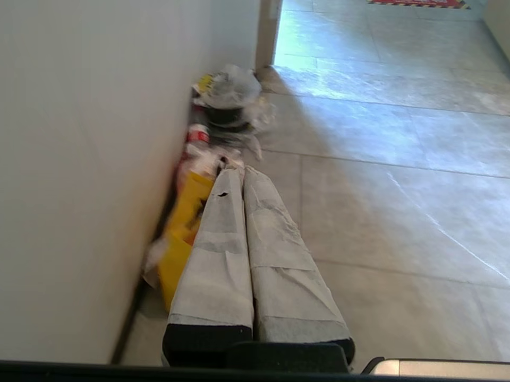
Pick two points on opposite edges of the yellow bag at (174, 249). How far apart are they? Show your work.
Physical size ~ 25.6 cm
Endpoints: (161, 289), (199, 176)
Size in pixels = sqrt((199 - 161)**2 + (289 - 176)**2) = 119 px
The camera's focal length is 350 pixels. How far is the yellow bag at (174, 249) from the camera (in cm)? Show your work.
Depth = focal length * physical size / size in pixels = 350 * 25.6 / 119 = 75.3 cm
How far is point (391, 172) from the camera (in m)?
1.096
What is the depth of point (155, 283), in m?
0.812
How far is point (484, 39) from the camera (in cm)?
179.8
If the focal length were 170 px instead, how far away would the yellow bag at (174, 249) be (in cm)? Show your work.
Depth = focal length * physical size / size in pixels = 170 * 25.6 / 119 = 36.6 cm
